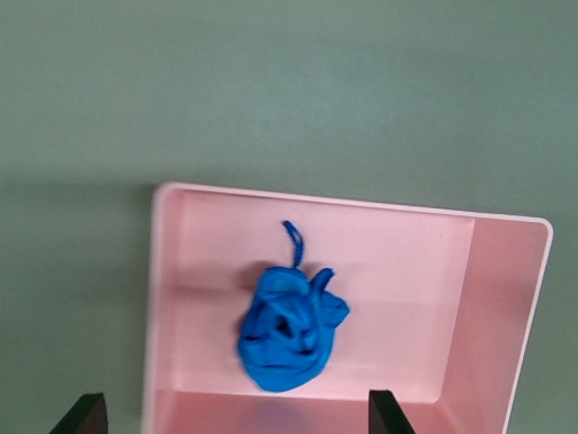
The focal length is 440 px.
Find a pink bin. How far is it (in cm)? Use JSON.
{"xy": [413, 281], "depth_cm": 46.6}
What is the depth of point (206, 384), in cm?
47.6
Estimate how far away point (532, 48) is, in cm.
42.2
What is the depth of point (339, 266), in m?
0.457
